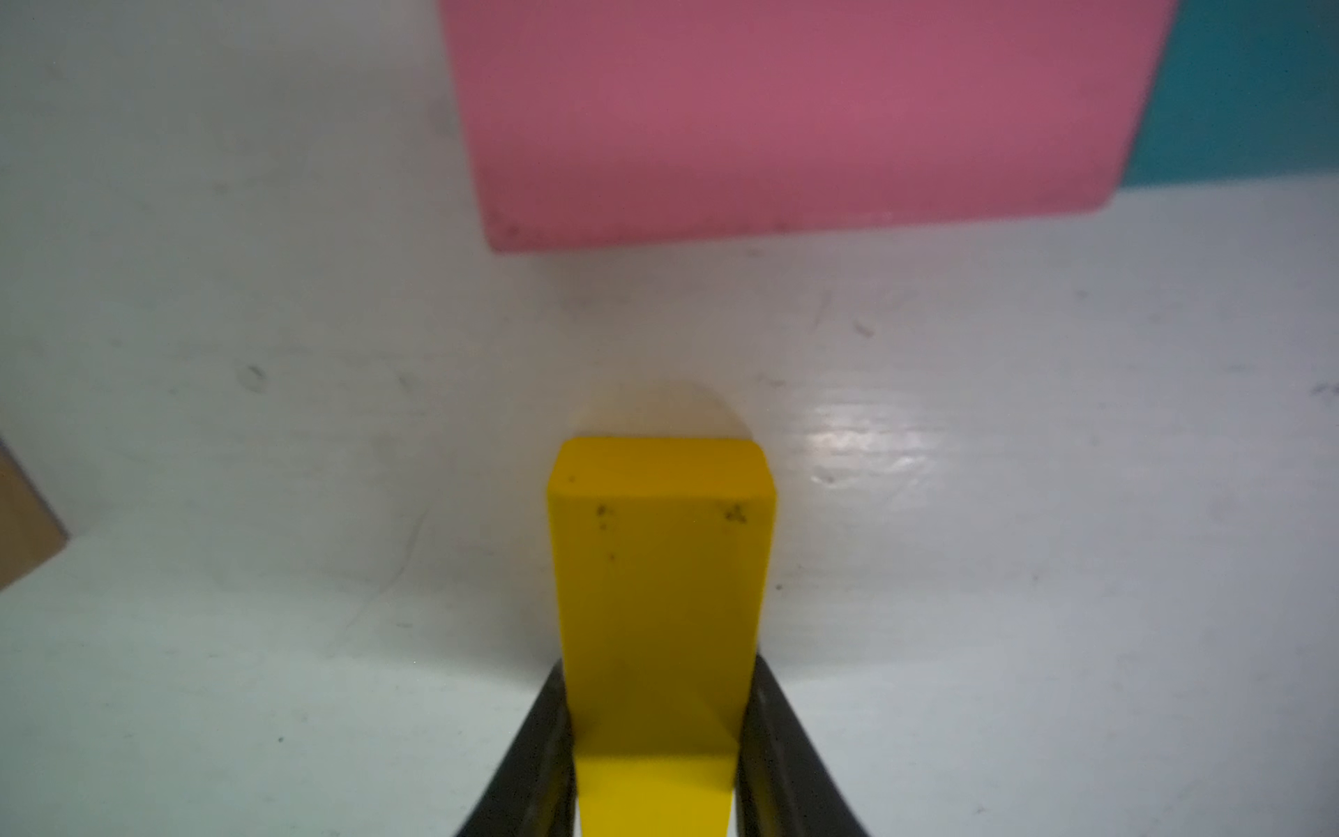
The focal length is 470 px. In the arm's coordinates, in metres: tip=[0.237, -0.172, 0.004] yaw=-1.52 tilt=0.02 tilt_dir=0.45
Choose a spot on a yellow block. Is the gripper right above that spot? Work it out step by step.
Yellow block: pixel (660, 566)
Where the gripper would land: (664, 678)
Gap right in the picture ~ 0.000 m
Gap up in the picture ~ 0.041 m
Picture right, in the arm's axes = (cos(yaw), sin(yaw)) = (cos(-1.52), sin(-1.52)) = (0.051, -0.999)
Picture up, in the arm's axes = (-sin(yaw), cos(yaw)) = (0.999, 0.051)
Move = gap right * picture right + gap up * picture up = 0.000 * (0.051, -0.999) + 0.041 * (0.999, 0.051) = (0.041, 0.002) m
New position = tip + move = (0.237, -0.172) + (0.041, 0.002) = (0.278, -0.170) m
Distance to move = sqrt(0.041**2 + 0.002**2) = 0.041 m
Lined up (within 0.02 m)? 0.041 >= 0.02, so no
